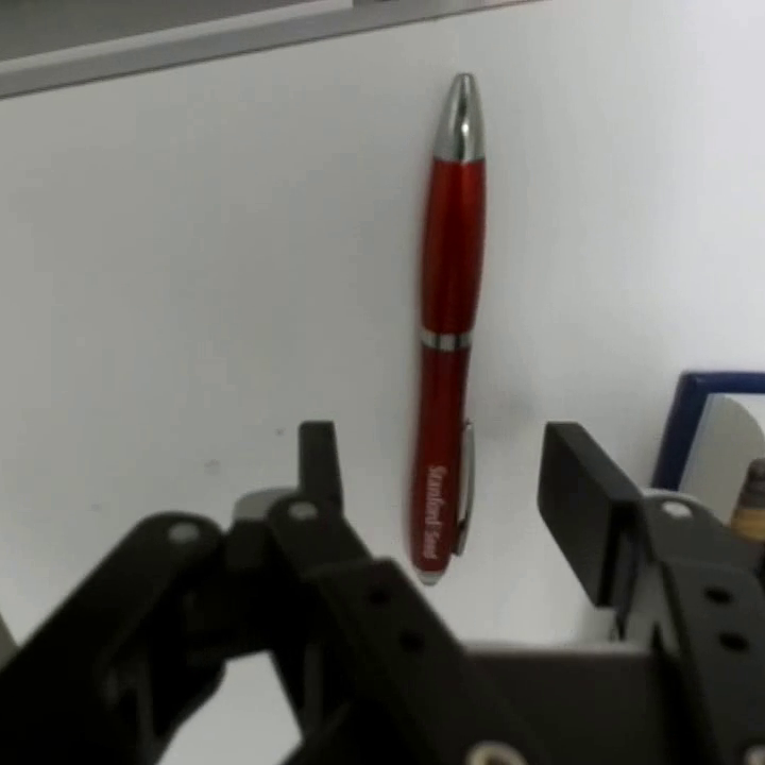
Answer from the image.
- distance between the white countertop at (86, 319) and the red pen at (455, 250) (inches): 3.5
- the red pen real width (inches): 0.4
